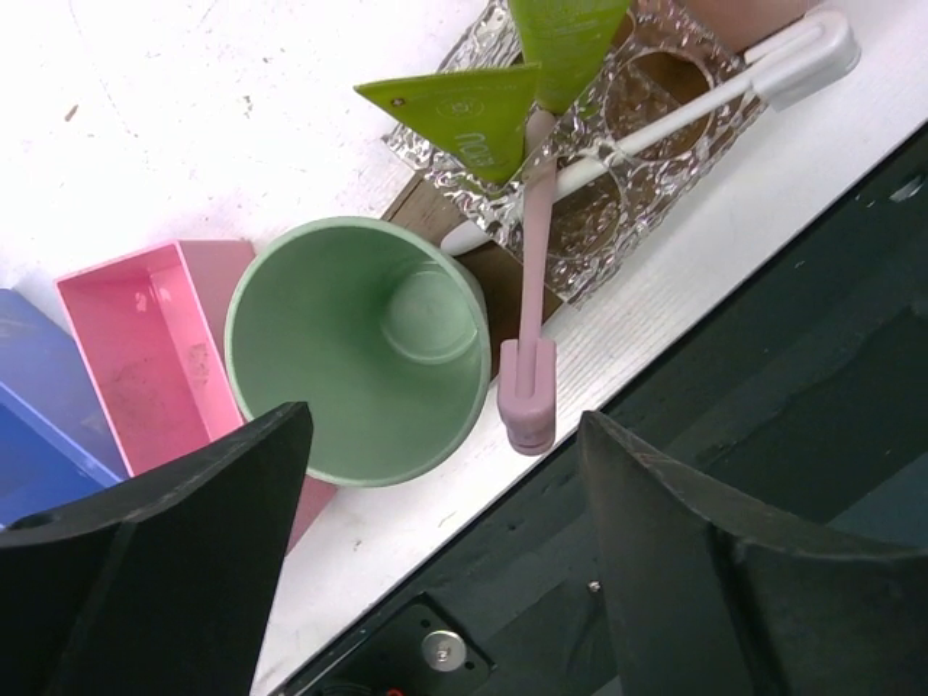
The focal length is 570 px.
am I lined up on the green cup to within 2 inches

No.

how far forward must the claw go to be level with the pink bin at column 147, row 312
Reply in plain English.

The axial distance from the jaws to the pink bin at column 147, row 312 is 5.8 inches.

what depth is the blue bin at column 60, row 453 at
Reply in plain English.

The camera is separated from the blue bin at column 60, row 453 by 14.7 inches.

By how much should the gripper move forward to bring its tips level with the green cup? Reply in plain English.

The remaining forward travel before the fingers are even with the green cup is 4.2 inches.

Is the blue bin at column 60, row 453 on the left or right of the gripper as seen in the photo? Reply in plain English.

The blue bin at column 60, row 453 lies to the gripper's left.

